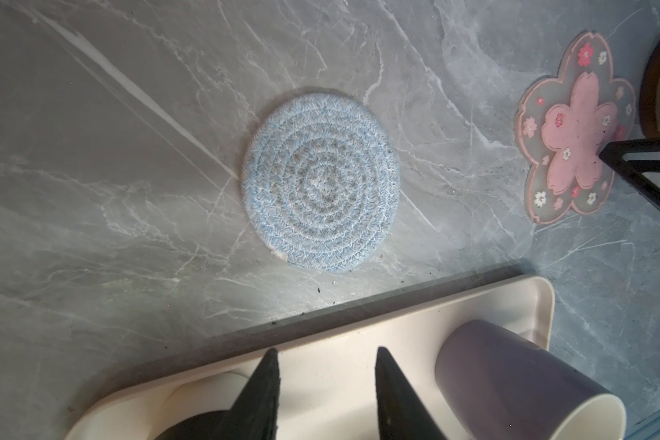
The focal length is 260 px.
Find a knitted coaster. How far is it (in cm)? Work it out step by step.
Pixel: (320, 170)
Edge pixels: (242, 174), (399, 189)
Size in pixels = sqrt((399 - 242)^2 + (189 - 174)^2) = 158 px
Physical size: about 10.4 cm
Distance from the camera = focal length * physical size / size in pixels = 260 * 10.4 / 158 = 17.1 cm
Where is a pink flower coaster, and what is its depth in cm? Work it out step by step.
Pixel: (577, 109)
Edge pixels: (566, 52), (589, 213)
Size in pixels = sqrt((589 - 566)^2 + (213 - 52)^2) = 163 px
Physical size: about 15.0 cm
Distance from the camera = focal length * physical size / size in pixels = 260 * 15.0 / 163 = 23.9 cm
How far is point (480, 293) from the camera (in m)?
0.213
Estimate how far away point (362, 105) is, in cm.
16.9
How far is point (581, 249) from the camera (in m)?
0.272
